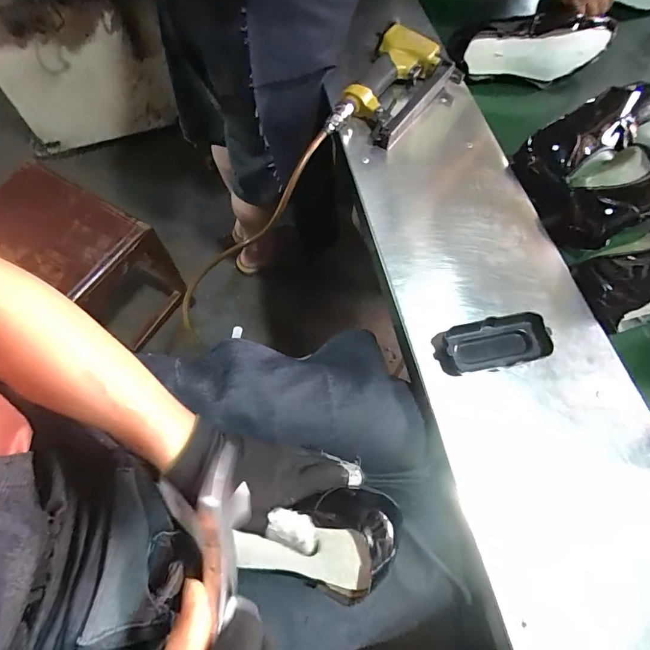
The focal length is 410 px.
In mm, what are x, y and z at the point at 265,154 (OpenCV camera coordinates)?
(-110, -319, 749)

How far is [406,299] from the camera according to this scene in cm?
48.0

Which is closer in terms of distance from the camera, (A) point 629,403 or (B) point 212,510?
(B) point 212,510

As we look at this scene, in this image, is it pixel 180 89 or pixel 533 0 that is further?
pixel 533 0

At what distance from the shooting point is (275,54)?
1.833 feet

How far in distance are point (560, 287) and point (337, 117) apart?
0.364m

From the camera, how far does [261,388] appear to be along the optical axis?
448 mm

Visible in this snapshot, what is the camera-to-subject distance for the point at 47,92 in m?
1.265

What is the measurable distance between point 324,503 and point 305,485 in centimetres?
2.2

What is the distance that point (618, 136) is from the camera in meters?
0.563

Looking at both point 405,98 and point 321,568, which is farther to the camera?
point 405,98

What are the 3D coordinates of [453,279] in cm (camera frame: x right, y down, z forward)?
(15.4, -5.6, 48.8)

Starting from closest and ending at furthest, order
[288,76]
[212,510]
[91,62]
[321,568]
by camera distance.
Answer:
[212,510] < [321,568] < [288,76] < [91,62]

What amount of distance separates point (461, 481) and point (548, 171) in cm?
46.0

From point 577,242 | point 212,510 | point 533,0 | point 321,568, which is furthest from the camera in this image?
point 533,0

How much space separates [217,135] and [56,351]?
0.741 m

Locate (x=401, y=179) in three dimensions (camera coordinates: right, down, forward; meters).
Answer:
(0.107, -0.204, 0.559)

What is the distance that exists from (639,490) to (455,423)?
0.177 meters

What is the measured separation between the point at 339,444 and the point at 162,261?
0.756 metres

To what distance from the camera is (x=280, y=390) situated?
44.8cm

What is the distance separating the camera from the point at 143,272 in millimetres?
1218

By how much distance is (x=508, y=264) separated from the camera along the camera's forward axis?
0.497 metres

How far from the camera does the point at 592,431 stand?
1.395 feet
